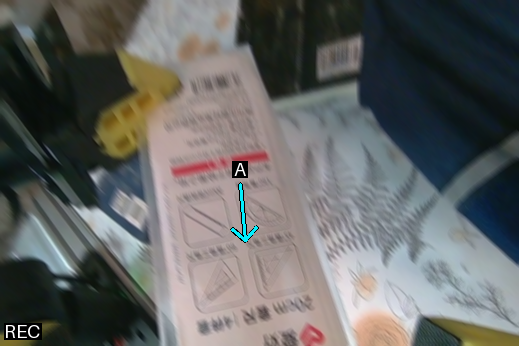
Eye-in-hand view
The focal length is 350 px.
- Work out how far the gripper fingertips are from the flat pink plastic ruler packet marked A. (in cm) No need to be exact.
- 8 centimetres
